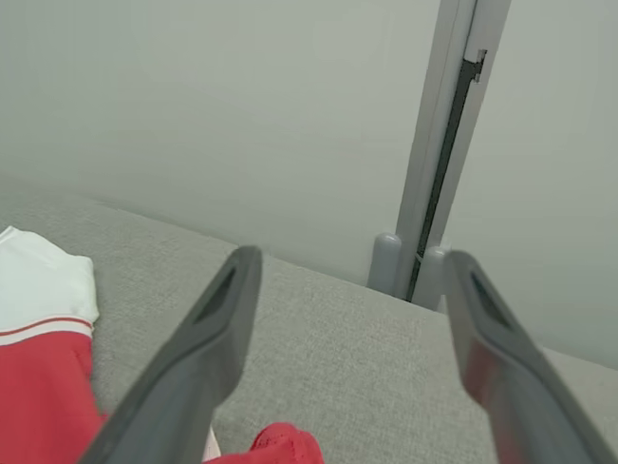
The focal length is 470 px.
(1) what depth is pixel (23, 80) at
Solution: Approximately 77.1 centimetres.
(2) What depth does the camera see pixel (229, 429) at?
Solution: 25.4 centimetres, roughly.
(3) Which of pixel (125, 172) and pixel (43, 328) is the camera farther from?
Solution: Pixel (125, 172) is the farther one.
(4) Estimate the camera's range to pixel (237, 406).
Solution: Roughly 26.6 centimetres.
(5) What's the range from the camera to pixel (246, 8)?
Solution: About 55.3 centimetres.
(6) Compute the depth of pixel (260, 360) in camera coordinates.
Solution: About 29.5 centimetres from the camera.
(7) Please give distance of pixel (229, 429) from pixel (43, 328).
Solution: The distance is about 12.9 centimetres.
